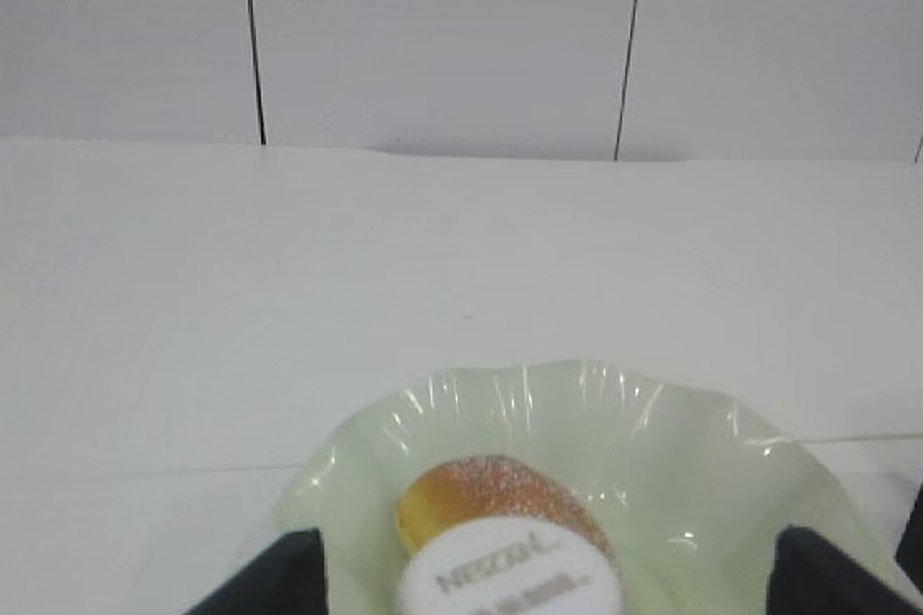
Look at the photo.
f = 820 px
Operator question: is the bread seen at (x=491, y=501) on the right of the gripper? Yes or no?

no

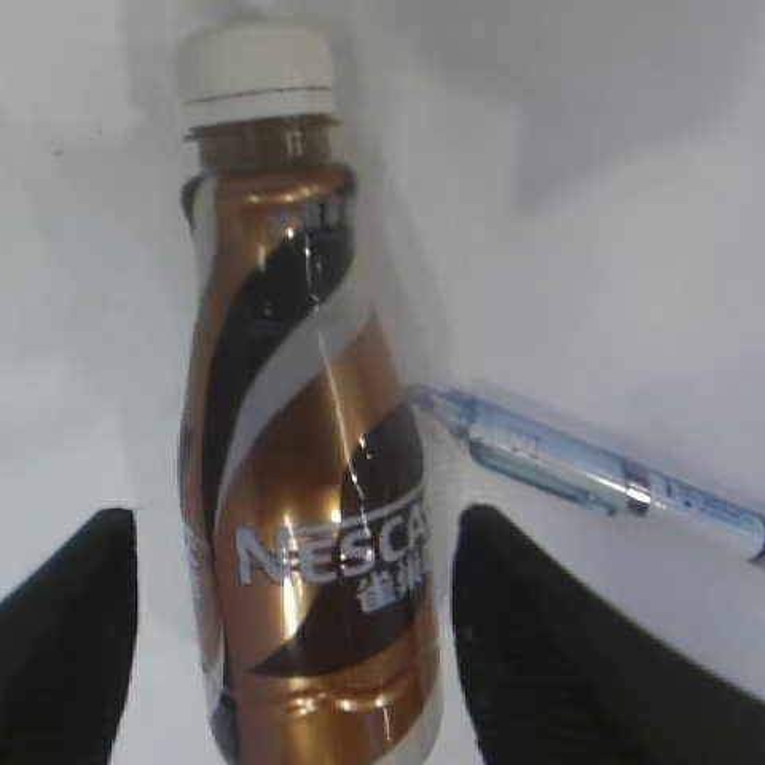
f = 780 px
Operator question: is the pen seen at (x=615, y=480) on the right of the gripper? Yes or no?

yes

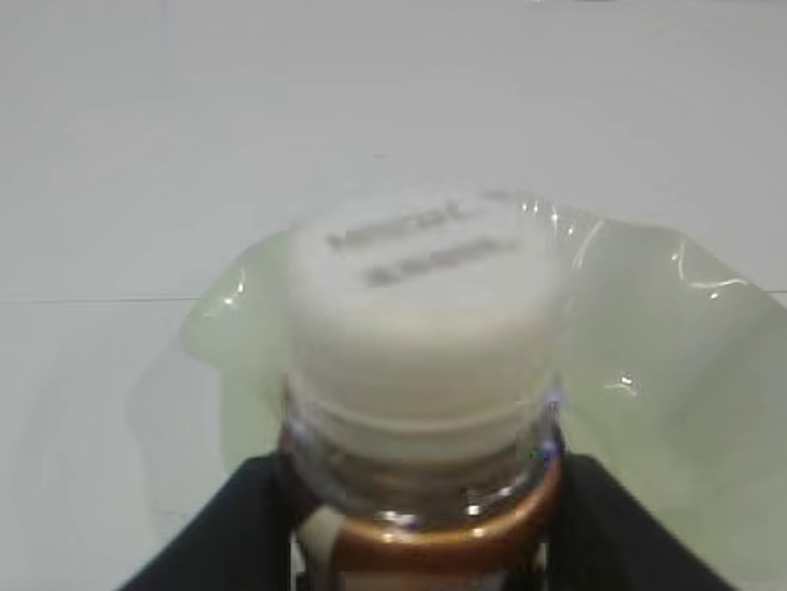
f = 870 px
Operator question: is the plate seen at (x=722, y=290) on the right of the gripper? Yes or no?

yes

